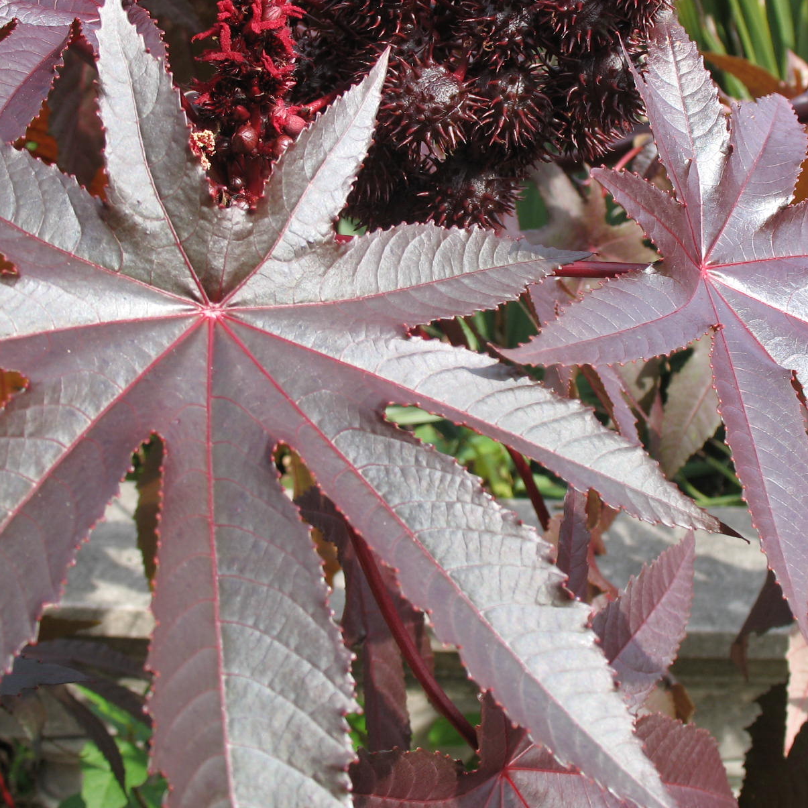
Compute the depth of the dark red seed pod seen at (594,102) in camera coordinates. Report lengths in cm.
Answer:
29.3 cm
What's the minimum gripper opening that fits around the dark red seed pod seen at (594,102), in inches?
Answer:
1.1 in
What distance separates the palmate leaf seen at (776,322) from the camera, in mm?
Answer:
271 mm
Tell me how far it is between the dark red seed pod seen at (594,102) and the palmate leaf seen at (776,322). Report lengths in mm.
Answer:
67 mm
